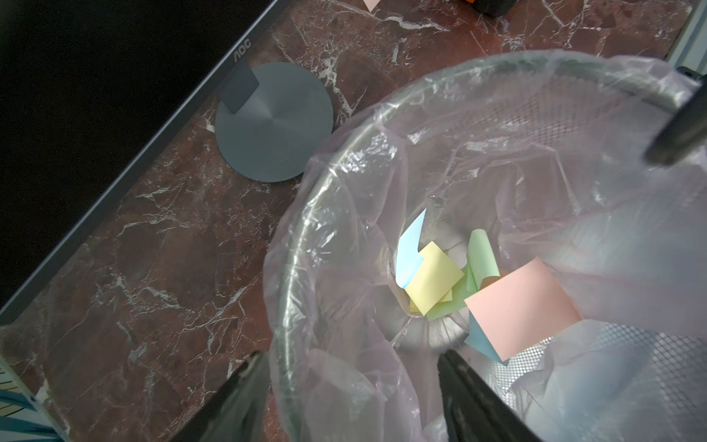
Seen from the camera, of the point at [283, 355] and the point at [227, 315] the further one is the point at [227, 315].
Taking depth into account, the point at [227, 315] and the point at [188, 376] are 9.8 cm apart.
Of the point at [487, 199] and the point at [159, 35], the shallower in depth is the point at [159, 35].
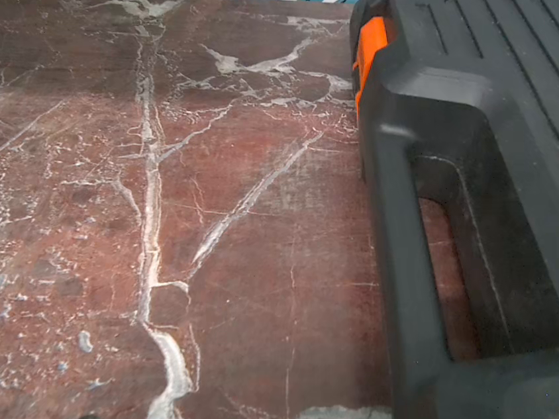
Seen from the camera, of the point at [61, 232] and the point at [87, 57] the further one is the point at [87, 57].
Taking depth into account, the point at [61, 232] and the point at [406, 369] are 18.1 cm apart.
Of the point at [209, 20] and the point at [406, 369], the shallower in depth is the point at [406, 369].
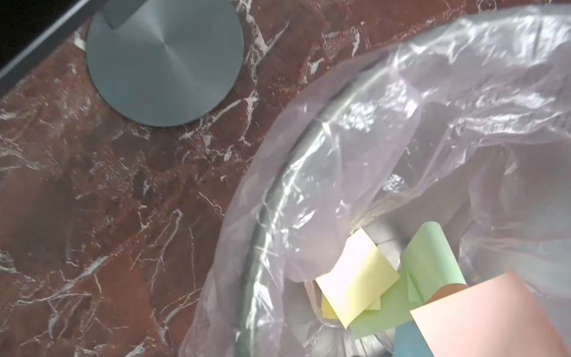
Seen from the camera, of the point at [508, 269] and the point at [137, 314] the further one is the point at [137, 314].
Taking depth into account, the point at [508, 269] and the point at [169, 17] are 41.2 cm apart.
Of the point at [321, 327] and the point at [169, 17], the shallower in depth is the point at [321, 327].
